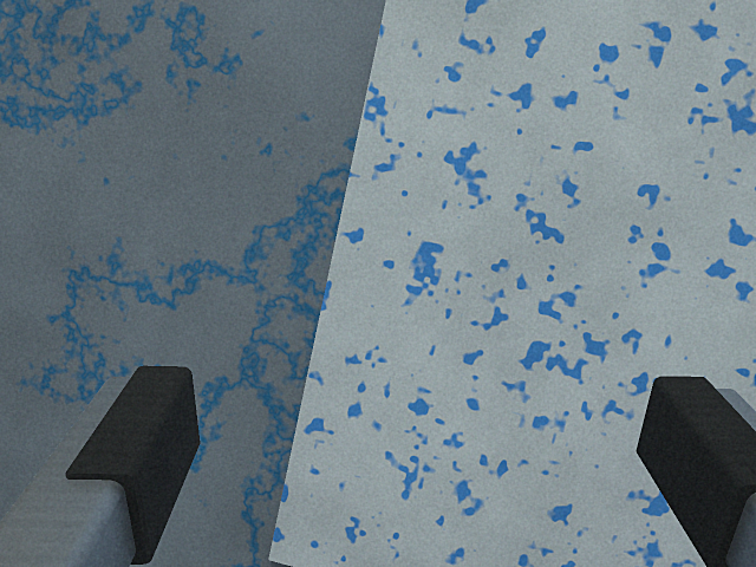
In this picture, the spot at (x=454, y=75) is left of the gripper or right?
right
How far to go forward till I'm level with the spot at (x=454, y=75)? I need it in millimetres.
81 mm
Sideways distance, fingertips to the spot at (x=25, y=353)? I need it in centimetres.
left: 11.5 cm
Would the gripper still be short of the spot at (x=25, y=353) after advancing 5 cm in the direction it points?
yes
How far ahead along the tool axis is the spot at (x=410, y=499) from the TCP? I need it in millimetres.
44 mm
